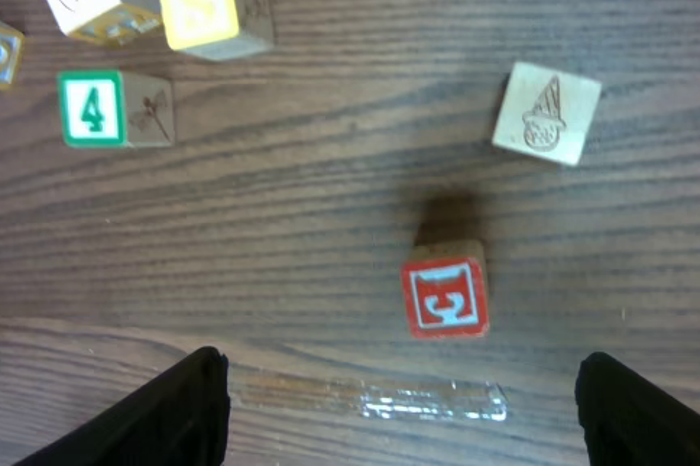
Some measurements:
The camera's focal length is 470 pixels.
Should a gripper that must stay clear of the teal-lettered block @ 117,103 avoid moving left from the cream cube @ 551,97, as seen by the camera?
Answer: yes
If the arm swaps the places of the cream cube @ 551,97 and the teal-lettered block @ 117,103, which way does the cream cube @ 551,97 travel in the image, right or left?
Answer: left
